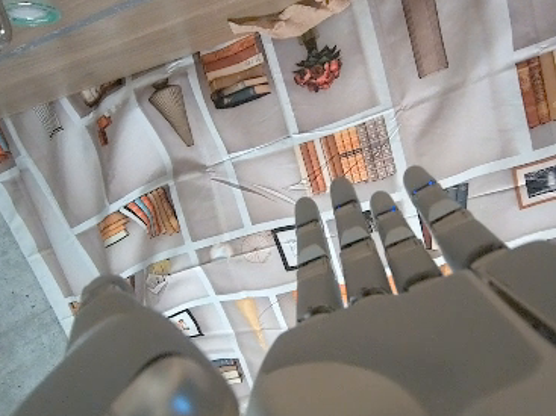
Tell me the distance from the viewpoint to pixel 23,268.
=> 1106 mm
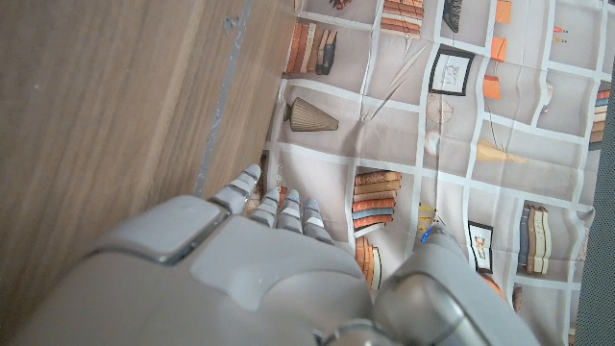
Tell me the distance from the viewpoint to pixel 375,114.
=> 531 mm
